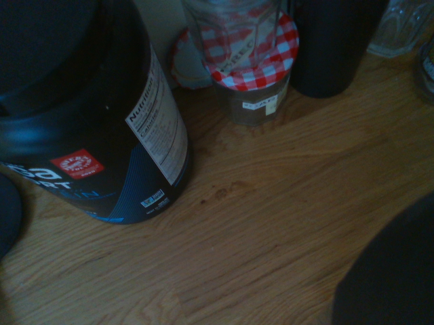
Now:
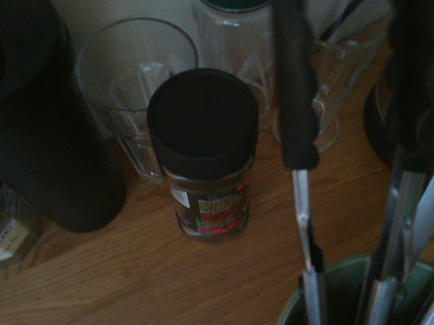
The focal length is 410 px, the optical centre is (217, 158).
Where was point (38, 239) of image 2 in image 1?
[283, 103]
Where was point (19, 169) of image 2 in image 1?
[343, 14]
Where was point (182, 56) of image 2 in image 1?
out of view
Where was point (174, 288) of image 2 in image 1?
[413, 142]
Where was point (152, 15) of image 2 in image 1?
out of view
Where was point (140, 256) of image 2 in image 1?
[377, 117]
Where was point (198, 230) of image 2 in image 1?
out of view
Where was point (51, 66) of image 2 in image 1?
out of view
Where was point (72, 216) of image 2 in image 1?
[330, 76]
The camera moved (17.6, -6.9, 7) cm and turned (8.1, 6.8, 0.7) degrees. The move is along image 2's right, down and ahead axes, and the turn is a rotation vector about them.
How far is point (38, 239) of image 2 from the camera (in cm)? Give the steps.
Match in image 1: (283, 103)
Lens distortion: small
Corrected for the turn = (283, 103) rotated by (-8.1, -6.8, -0.7) degrees = (233, 161)
Parallax in x = 233 - 38 = 195 px
Pixels from centre = 233 - 217 = 16 px
Depth = (focal length × move right - pixels from centre × move ahead) / parallax = (410 × 17.6 - 16 × 7) / 195 = (7216 - 112) / 195 = 7104 / 195 = 36.4 cm
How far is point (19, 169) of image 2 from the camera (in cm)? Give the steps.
Match in image 1: (343, 14)
Lens distortion: small
Corrected for the turn = (343, 14) rotated by (-8.1, -6.8, -0.7) degrees = (286, 78)
Parallax in x = 286 - 19 = 267 px
Pixels from centre = 286 - 217 = 69 px
Depth = (focal length × move right - pixels from centre × move ahead) / parallax = (410 × 17.6 - 69 × 7) / 267 = (7216 - 483) / 267 = 6733 / 267 = 25.2 cm
